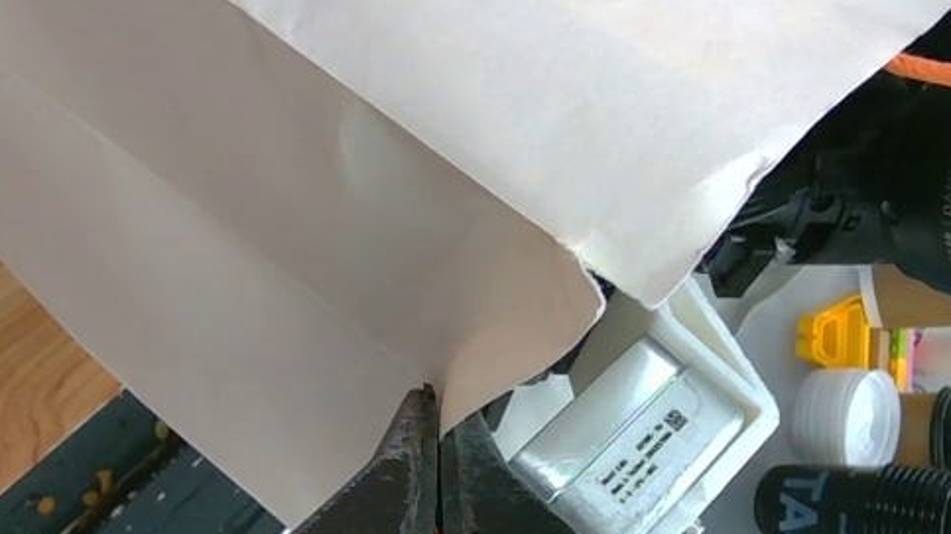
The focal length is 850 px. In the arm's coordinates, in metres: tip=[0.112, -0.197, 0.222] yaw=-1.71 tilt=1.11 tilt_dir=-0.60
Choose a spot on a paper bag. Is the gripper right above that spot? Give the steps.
Paper bag: at (314, 77)
Going straight down, the gripper lands at: (42, 365)
Gap right in the image ≈ -0.034 m (as if seen from straight overhead; perspective puts the point's pixel right of the landing spot)
Gap up in the image ≈ 0.048 m
Image right, in the arm's axes = (cos(yaw), sin(yaw)) = (cos(-1.71), sin(-1.71)) = (-0.139, -0.990)
Image up, in the arm's axes = (-sin(yaw), cos(yaw)) = (0.990, -0.139)
Move = gap right × image right + gap up × image up = -0.034 × (-0.139, -0.990) + 0.048 × (0.990, -0.139) = (0.052, 0.027) m
Target = tip + move = (0.112, -0.197) + (0.052, 0.027) = (0.164, -0.170) m
Length of the move = √(0.052² + 0.027²) = 0.059 m
Lined up (within 0.02 m)? 0.059 ≥ 0.02, so no
